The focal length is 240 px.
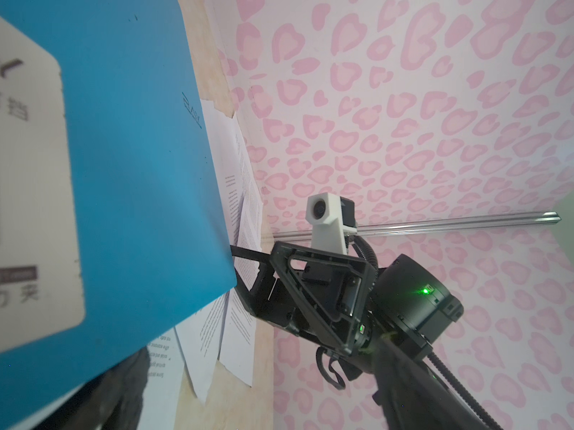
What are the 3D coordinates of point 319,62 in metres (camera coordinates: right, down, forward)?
(0.061, -0.282, 0.487)

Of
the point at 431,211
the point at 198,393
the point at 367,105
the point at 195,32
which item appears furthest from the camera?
the point at 431,211

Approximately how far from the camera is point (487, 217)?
0.949m

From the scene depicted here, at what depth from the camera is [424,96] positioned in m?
0.572

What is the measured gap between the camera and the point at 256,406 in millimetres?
485

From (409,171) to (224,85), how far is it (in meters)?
0.575

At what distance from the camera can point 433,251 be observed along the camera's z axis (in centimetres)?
92.4

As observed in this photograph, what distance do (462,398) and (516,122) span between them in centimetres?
65.8

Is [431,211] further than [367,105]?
Yes

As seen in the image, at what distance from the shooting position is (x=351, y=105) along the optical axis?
1.862 feet

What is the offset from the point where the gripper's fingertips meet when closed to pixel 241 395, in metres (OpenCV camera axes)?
(-0.065, 0.231, 0.301)

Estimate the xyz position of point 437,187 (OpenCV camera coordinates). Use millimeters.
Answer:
(464, -80, 816)

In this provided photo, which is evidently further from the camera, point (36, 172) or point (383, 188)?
point (383, 188)

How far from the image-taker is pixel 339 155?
68.2cm

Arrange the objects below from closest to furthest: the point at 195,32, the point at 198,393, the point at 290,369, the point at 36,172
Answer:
the point at 36,172, the point at 198,393, the point at 195,32, the point at 290,369

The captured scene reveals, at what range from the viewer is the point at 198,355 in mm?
252

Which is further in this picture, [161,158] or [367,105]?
[367,105]

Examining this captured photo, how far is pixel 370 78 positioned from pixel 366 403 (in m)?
0.791

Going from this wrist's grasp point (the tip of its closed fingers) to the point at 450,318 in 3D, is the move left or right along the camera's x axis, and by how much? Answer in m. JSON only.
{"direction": "right", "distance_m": 0.173}

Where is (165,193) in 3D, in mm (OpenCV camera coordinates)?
(-69, -11, 127)

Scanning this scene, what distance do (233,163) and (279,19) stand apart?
0.248 metres

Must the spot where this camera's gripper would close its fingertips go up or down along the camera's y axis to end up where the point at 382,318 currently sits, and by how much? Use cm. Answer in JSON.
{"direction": "down", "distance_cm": 4.9}

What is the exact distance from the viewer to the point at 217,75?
401 millimetres

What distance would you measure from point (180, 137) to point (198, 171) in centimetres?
3.0

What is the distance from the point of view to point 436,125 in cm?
63.7

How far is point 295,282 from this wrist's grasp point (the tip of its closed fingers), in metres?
0.080

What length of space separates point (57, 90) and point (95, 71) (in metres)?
0.027
